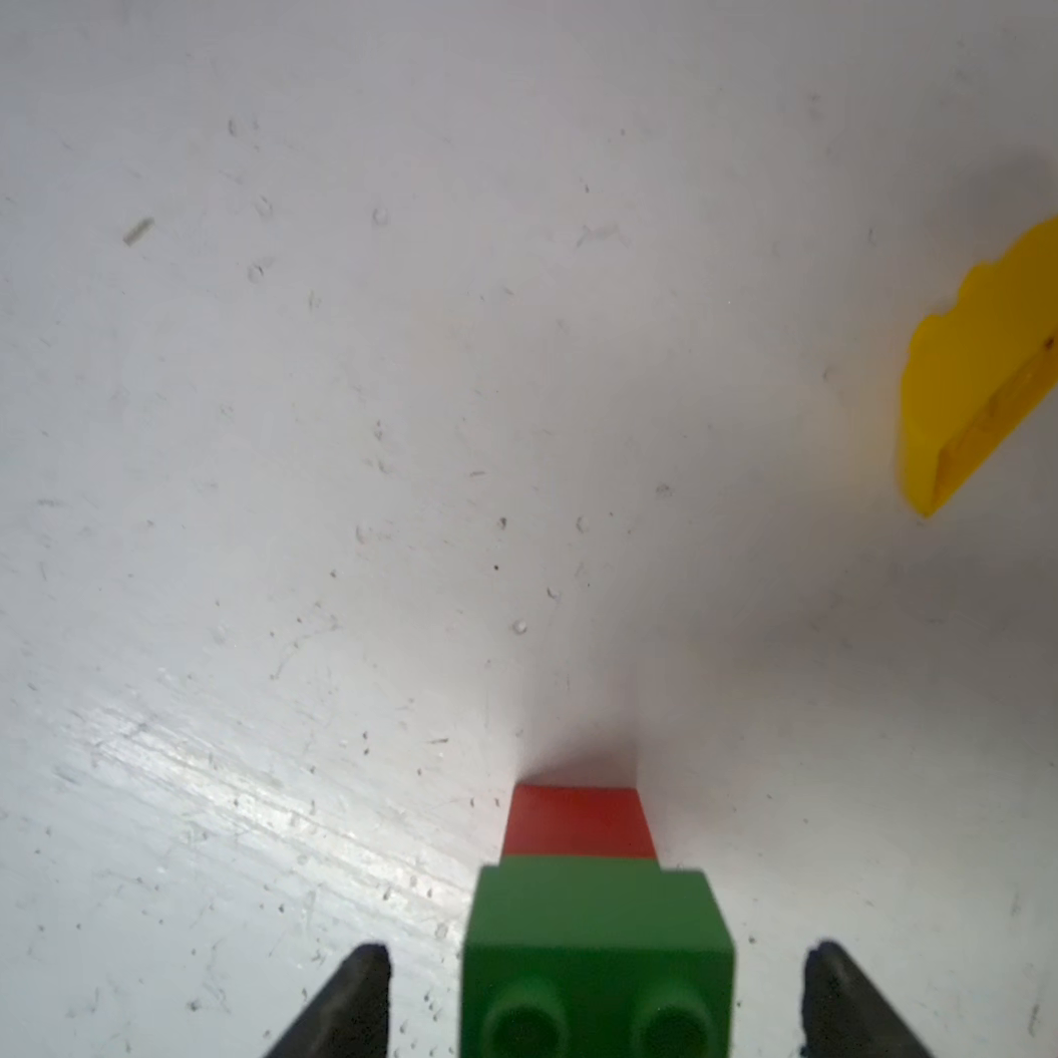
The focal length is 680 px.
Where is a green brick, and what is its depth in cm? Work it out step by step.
Position in the image: (600, 959)
Edges: (461, 1028), (729, 1036)
Size in pixels = √((729 - 461)² + (1036 - 1028)²) = 268 px
Actual size ≈ 3.0 cm
Distance = focal length × actual size / size in pixels = 680 × 3.0 / 268 = 7.6 cm
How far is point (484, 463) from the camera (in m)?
0.17
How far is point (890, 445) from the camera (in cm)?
17.3
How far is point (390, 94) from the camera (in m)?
0.16
